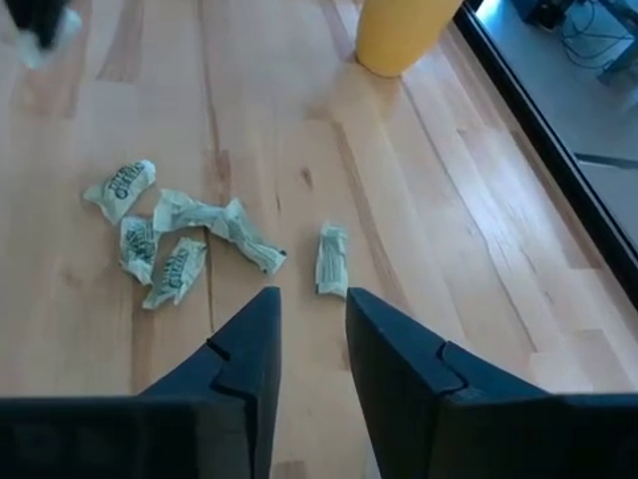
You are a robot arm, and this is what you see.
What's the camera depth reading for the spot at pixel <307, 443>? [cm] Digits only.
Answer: 23.1
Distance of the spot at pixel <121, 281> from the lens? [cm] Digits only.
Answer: 24.2
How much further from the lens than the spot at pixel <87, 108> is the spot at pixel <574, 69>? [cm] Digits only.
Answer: 266.4
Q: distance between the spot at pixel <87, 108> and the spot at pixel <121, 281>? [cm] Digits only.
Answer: 14.7
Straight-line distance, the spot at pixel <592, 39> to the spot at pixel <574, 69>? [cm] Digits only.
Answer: 48.6
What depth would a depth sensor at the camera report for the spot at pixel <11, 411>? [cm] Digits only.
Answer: 3.2
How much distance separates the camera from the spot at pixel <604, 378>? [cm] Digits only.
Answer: 33.0
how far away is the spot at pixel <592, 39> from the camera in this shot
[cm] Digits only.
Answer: 322.8
